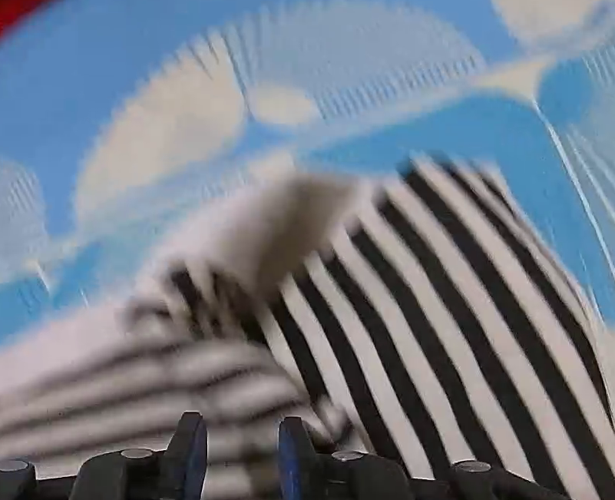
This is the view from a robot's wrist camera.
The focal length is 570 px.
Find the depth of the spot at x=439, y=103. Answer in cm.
About 30 centimetres.

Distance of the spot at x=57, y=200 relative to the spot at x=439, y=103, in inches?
~10 inches

